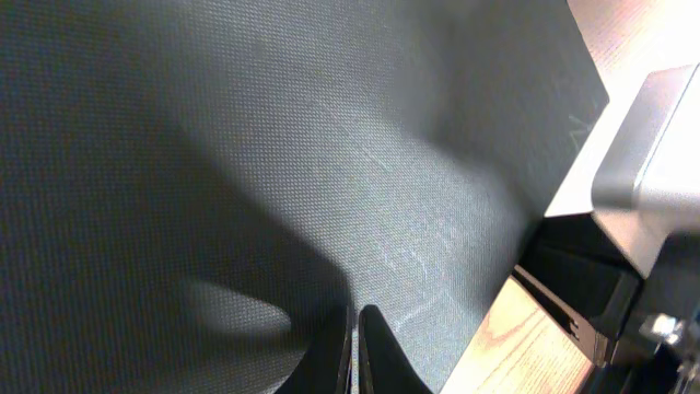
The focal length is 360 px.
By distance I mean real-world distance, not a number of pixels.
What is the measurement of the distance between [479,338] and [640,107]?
23.1 cm

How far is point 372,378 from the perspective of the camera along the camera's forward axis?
0.06 metres

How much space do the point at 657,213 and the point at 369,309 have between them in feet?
0.20

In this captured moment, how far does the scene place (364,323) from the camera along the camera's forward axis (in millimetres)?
81

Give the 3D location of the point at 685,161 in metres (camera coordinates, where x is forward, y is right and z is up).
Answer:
(0.065, 0.061, 0.007)

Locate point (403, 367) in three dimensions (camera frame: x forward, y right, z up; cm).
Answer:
(6.2, 0.9, -3.0)

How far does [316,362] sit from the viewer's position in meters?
0.06

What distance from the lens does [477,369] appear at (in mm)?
267

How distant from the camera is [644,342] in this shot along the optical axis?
0.10m

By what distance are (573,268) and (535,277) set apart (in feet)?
0.04

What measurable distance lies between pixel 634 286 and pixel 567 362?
29.2 cm

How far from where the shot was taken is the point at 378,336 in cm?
7.3

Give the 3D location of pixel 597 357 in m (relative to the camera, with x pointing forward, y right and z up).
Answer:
(0.121, 0.084, -0.055)

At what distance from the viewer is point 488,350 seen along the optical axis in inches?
10.76

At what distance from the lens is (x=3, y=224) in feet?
0.21

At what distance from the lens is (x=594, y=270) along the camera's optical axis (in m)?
0.12

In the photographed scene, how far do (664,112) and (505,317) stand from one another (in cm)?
24.6
